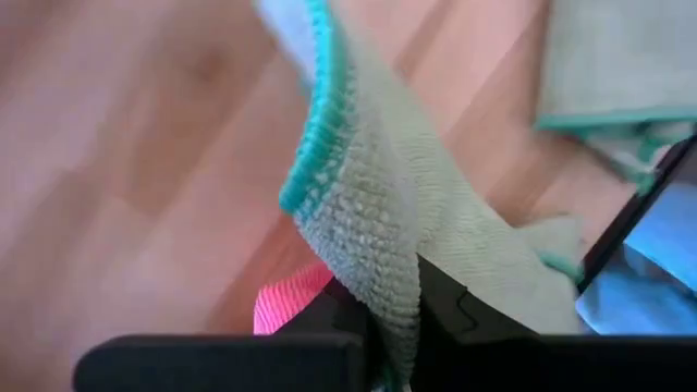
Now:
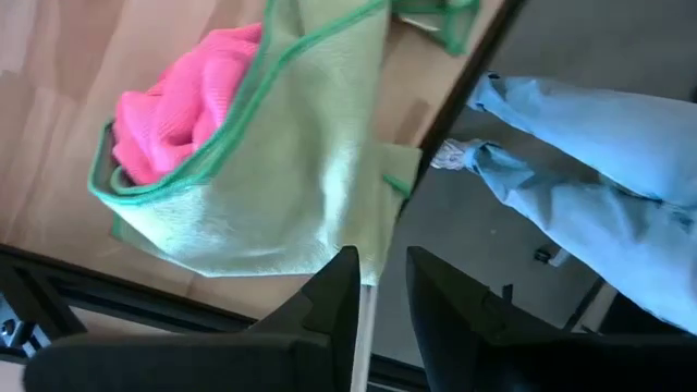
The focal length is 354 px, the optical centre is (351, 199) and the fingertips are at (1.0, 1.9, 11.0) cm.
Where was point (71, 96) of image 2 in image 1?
[147, 210]
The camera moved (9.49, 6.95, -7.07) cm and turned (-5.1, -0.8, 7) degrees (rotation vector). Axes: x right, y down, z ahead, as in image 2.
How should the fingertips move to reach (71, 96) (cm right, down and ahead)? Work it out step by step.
Match in image 1: (147, 210)
Lens distortion: small
Without the rotation = (147, 210) rotated by (5.1, 0.8, -7) degrees = (155, 203)
Disparity in y = 203 - 96 = 107 px
Pixels from centre = 203 - 199 = 4 px
Depth = (focal length * move down - pixels from centre * move ahead) / disparity = (354 * 6.95 - 4 * (-7.07)) / 107 = (2460.3 - (-28.28)) / 107 = 2488.58 / 107 = 23.3 cm
Right of the camera ~ -18.7 cm
Down from the camera ~ -6.9 cm
From the fingertips = (right, down, depth) - fingertips = (-18.7, -6.9, 23.3) - (1.0, 1.9, 11.0) = (-19.7, -8.8, 12.3) cm
Is that point where the fingertips would close? no
